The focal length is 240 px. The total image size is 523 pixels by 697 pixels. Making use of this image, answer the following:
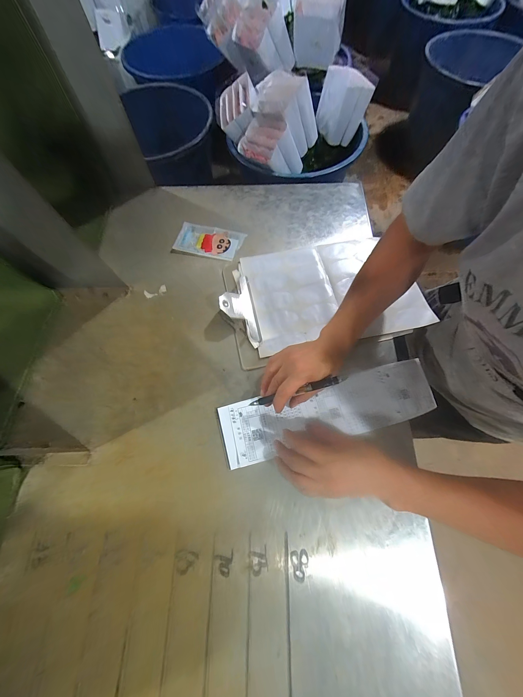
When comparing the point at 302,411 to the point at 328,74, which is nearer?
the point at 302,411

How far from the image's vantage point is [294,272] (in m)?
0.481

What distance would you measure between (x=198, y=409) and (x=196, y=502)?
0.432 ft

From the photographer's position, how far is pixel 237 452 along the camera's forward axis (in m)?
0.360

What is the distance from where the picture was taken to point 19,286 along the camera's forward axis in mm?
453

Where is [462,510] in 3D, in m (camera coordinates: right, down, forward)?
(0.223, 0.179, 0.262)

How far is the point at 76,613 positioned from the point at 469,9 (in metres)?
3.113

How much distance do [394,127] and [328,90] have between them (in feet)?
3.119

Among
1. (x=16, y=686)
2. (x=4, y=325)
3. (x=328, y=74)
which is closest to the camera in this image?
(x=16, y=686)

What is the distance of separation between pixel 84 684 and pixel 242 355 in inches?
17.52

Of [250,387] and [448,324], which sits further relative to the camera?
[448,324]

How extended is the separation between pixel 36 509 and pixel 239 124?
1.372 meters

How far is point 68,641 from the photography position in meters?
0.292

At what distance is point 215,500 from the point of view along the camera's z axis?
344 millimetres

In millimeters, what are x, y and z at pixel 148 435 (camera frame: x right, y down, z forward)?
(-180, 139, 377)

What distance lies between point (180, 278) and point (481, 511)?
55.9cm

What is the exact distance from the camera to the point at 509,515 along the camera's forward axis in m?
0.245

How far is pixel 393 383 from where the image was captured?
39.7 cm

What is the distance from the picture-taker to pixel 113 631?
295 mm

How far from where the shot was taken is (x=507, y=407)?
0.375 meters

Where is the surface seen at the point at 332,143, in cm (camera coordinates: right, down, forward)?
(34.2, -99.3, 114.6)

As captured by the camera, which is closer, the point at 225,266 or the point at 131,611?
the point at 131,611

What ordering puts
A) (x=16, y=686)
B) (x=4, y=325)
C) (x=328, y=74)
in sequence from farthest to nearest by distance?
(x=328, y=74) > (x=4, y=325) > (x=16, y=686)
